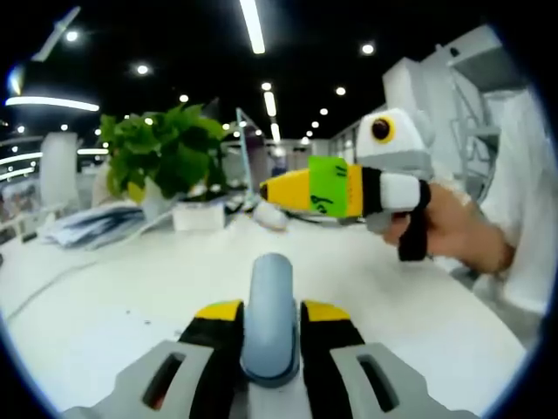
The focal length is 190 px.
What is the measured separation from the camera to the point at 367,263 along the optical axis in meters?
0.20

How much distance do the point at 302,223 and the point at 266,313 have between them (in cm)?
30.8

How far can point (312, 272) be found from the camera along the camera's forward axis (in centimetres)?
18.6

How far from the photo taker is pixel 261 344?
0.06 m

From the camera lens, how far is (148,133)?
243mm

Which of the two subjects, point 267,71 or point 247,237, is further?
point 267,71

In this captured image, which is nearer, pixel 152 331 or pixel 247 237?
pixel 152 331

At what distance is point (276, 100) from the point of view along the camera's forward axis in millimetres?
3940

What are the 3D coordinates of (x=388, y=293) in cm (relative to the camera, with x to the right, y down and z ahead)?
(9.9, 7.0, 13.8)

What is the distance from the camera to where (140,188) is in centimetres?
28.7

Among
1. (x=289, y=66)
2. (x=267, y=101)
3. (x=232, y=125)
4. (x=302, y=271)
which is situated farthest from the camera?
(x=232, y=125)

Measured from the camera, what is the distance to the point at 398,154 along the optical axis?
0.437 feet

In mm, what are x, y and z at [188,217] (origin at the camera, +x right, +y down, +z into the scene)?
(-162, 3, 307)

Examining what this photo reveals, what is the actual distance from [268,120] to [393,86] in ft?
12.65

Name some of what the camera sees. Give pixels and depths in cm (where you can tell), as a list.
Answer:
- white planter [200,212]: 30.9 cm
- potted plant [165,157]: 26.5 cm
- blue-grey hole punch [270,292]: 8.2 cm
- white table [121,279]

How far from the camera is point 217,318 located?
80 mm

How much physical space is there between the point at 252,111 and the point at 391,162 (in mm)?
5196

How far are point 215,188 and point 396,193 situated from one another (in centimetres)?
44.5
